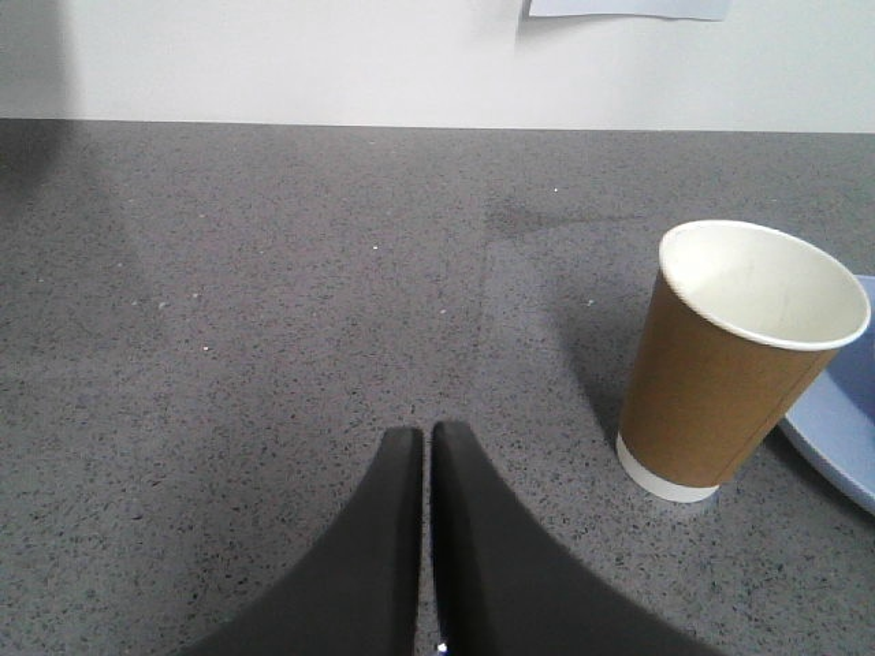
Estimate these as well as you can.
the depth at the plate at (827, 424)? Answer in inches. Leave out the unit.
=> 15.3
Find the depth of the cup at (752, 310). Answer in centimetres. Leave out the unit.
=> 35.0
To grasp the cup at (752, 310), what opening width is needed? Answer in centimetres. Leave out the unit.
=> 7.8
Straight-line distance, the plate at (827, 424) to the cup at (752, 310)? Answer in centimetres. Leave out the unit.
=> 9.9
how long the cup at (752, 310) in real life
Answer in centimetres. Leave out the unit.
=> 14.1
